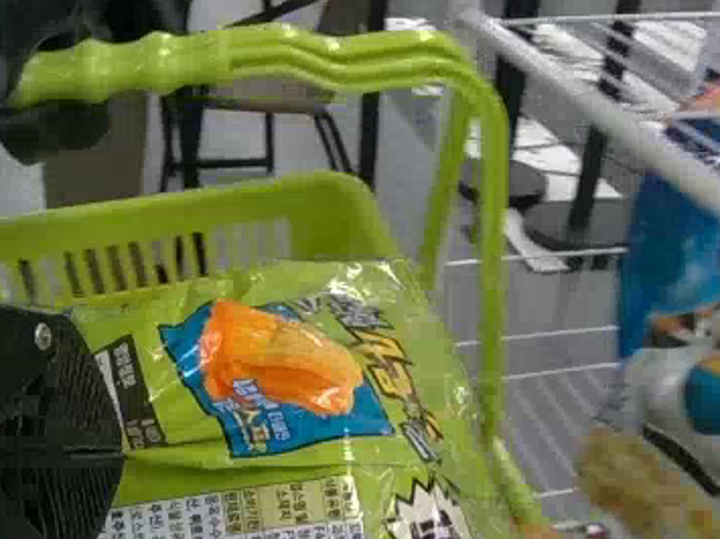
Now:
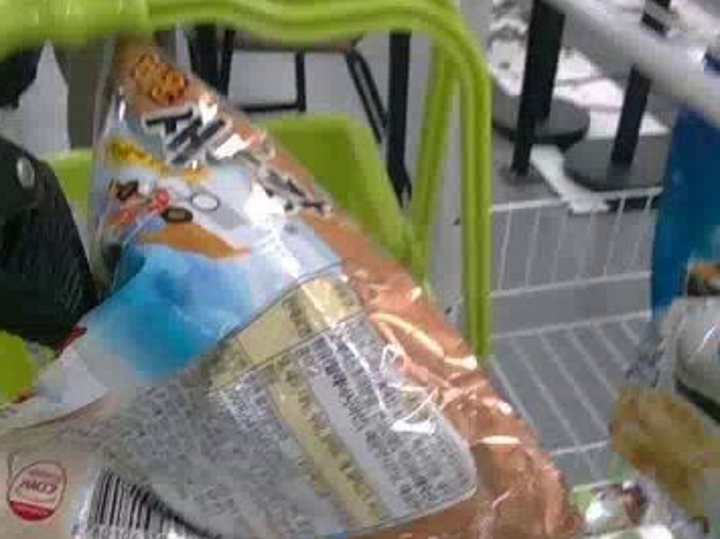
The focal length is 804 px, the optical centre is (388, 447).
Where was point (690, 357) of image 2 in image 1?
[654, 403]
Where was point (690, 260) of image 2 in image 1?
[652, 313]
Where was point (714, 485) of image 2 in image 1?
[677, 524]
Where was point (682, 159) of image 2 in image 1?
[646, 219]
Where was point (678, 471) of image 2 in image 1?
[642, 511]
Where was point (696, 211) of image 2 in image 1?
[658, 268]
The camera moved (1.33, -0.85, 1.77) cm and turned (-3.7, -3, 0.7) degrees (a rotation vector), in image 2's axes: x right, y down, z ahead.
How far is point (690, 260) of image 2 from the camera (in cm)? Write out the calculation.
Same point in image 1: (652, 313)
Lens distortion: small
With the camera's turn undone = (652, 313) rotated by (3.7, 3, -0.7) degrees = (701, 252)
Disparity in x = 701 - 690 = 11 px
Pixels from centre = 701 - 388 = 313 px
Depth = (focal length · move right - pixels from centre · move ahead) / disparity = (804 · 1.33 - 313 · 1.77) / 11 = (1069.32 - 554.01) / 11 = 515.31 / 11 = 46.8 cm
